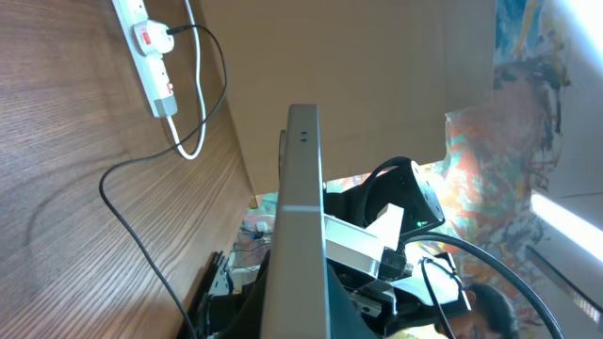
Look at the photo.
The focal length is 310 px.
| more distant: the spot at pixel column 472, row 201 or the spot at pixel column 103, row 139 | The spot at pixel column 472, row 201. |
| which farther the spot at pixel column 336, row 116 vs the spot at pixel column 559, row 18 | The spot at pixel column 559, row 18. |
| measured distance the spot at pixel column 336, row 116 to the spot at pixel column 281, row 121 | 17 cm. |
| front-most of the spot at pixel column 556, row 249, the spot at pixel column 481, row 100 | The spot at pixel column 481, row 100. |
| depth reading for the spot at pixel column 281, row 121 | 95 cm. |
